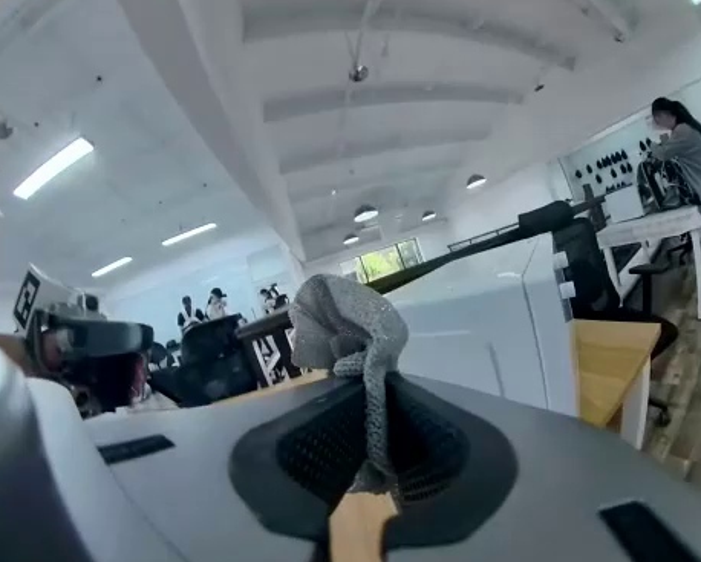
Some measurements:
What's the range from the camera to the pale block at (501, 331)? -> Around 20.5 centimetres
What's the range from the camera to the small grey cloth at (342, 322)? -> Around 11.4 centimetres
What's the range from the camera to the spot at (596, 285)? -> Around 86.4 centimetres
What's the range from the camera to the spot at (406, 401)? -> Around 8.6 centimetres
What's the range from the camera to the spot at (510, 325)? -> Around 19.7 centimetres
What's the range from the camera to the spot at (311, 212)? -> Around 626.2 centimetres
